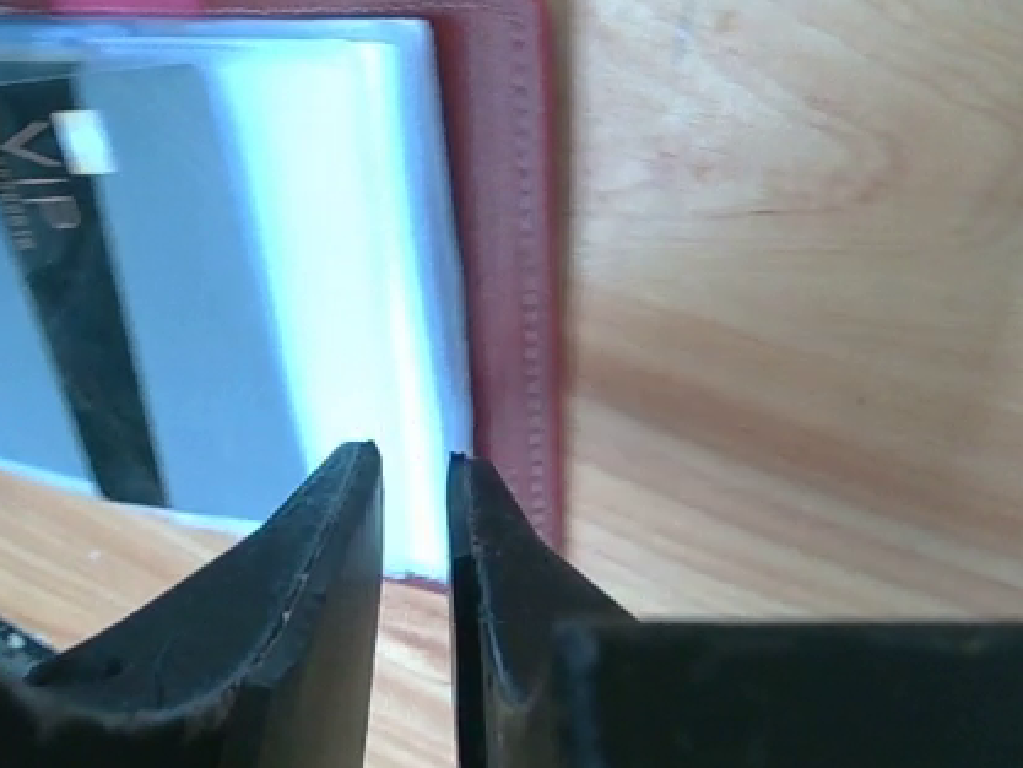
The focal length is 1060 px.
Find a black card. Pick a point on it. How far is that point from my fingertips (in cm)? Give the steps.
Where the fingertips would meet: at (411, 470), depth ≈ 14.9 cm
Black card: at (40, 195), depth ≈ 18.6 cm
Ahead = object depth − fingertip depth = 18.6 − 14.9 = 3.7 cm
Right of the fingertips ≈ -6.7 cm
Down from the fingertips ≈ -4.4 cm
Distance = √(ahead² + right² + down²) = √(3.7² + (-6.7)² + (-4.4)²) = 8.8 cm
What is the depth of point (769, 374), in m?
0.15
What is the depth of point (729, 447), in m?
0.15
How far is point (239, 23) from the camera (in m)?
0.16
